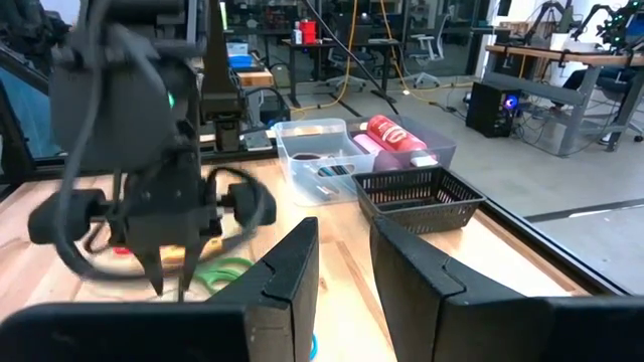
(1) Of the two, the surface at x=126, y=264 and the surface at x=625, y=49, which one is farther back?
Solution: the surface at x=625, y=49
(2) What's the z-distance of the surface at x=606, y=207 from the camera?
Solution: ~2.19 meters
(3) Out of the surface at x=162, y=53 and the surface at x=624, y=155, which one is the farther away?
Solution: the surface at x=624, y=155
